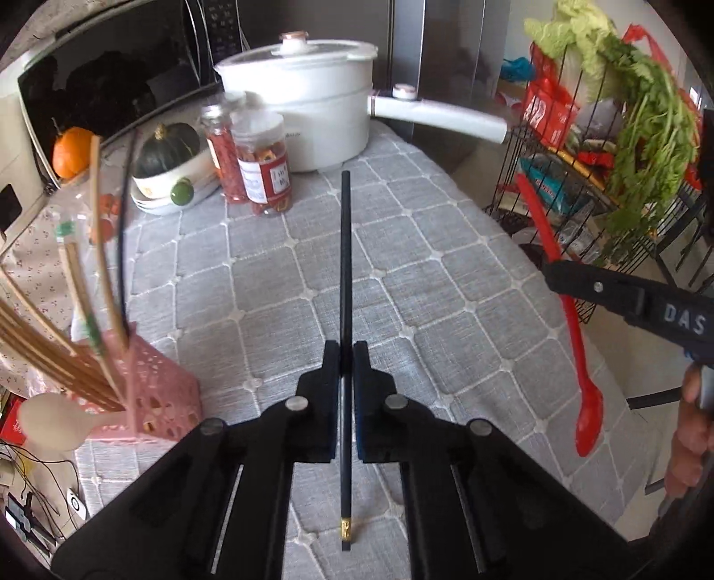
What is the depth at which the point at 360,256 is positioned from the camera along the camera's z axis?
11.50 inches

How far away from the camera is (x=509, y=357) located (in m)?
0.219

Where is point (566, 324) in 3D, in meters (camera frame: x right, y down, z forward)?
(0.246, 0.048, 0.227)

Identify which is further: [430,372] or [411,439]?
[430,372]

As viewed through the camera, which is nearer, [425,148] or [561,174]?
[561,174]

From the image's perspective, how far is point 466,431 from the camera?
64 mm

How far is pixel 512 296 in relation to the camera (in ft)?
0.843

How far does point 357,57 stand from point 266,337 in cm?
32.2

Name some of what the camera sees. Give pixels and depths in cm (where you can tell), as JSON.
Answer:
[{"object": "pink perforated utensil holder", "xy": [151, 393], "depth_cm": 13.4}, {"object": "white pot", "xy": [312, 116], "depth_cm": 29.5}, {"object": "black chopstick", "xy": [344, 249]}, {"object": "green squash", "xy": [165, 151], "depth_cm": 28.7}, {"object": "grey quilted tablecloth", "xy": [277, 277], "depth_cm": 27.8}]

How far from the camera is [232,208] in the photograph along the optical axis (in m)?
0.342

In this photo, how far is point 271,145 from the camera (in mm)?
258

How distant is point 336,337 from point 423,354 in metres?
0.079

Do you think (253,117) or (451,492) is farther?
(253,117)

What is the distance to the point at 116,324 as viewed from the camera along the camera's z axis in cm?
11.8

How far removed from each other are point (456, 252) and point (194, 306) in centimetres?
29.1

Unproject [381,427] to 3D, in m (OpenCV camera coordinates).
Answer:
(0.011, 0.043, 0.071)

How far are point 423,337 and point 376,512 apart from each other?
6.22 inches

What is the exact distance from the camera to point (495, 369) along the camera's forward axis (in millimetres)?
214
